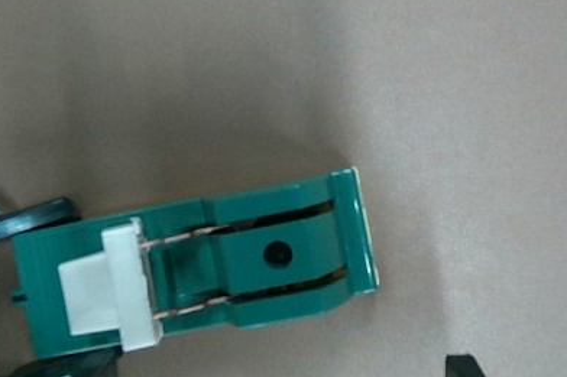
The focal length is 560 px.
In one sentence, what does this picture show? It shows a green knife-switch-like device with a white handle on a plain greyish-beige surface, with dark gripper-like tips at its left end.
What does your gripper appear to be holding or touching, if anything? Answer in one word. Switch
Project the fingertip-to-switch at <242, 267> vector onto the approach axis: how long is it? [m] 0.009 m
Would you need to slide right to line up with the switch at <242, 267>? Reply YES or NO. NO
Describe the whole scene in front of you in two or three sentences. A green device that looks like a knife switch, with a white handle and two copper-coloured metal strips, lies on a plain greyish-beige surface. Dark finger-like tips sit on either side of its left end, and a small black piece of something shows at the bottom edge towards the right. Soft shadows fall across the surface around the device.
